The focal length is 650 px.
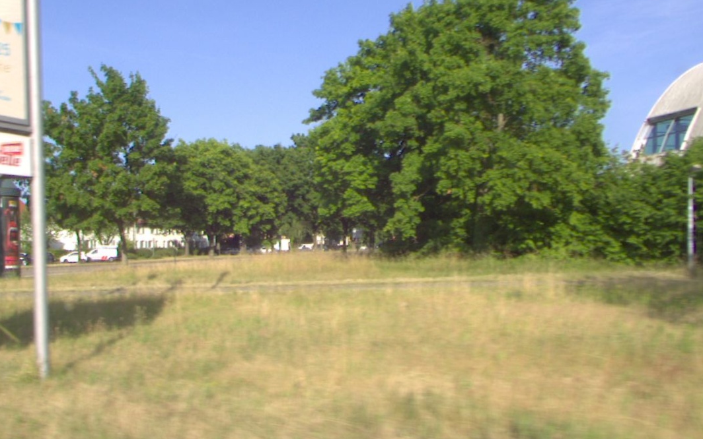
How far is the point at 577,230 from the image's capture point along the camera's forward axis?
2830 centimetres

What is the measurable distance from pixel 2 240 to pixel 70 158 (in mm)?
8485

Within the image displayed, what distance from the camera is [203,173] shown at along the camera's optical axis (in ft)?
157

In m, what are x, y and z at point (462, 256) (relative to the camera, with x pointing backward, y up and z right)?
(-31.31, -1.70, 5.11)

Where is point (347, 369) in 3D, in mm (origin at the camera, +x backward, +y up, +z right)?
(-7793, -1744, -64)

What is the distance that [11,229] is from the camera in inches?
1138

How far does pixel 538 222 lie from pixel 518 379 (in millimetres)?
22150

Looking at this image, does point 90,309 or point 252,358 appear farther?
point 90,309

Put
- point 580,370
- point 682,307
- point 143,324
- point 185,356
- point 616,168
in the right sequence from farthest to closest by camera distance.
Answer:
point 616,168 → point 682,307 → point 143,324 → point 185,356 → point 580,370

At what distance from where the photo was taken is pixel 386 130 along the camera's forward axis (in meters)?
31.8

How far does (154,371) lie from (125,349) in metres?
2.12

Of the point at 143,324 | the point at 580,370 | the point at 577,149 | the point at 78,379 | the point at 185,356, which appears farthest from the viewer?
the point at 577,149

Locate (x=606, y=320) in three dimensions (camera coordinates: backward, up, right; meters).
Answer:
(-12.08, -1.74, 4.45)

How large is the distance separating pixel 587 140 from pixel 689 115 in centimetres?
3096

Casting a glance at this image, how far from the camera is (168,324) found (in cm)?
1206

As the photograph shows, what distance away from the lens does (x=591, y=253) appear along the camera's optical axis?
91.0ft

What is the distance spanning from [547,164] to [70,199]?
24230mm

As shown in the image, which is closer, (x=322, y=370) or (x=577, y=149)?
(x=322, y=370)

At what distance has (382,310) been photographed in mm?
13377

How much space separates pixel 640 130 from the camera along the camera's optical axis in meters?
56.2

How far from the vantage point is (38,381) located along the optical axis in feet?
22.2

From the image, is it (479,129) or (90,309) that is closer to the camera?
(90,309)

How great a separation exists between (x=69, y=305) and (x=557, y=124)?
863 inches
